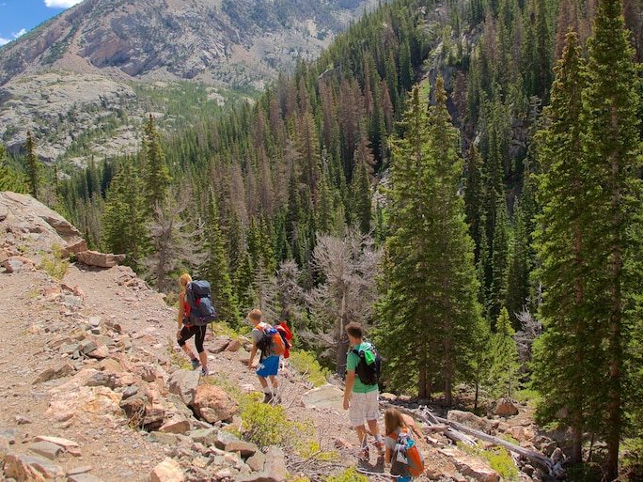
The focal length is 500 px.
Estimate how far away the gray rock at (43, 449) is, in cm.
535.2
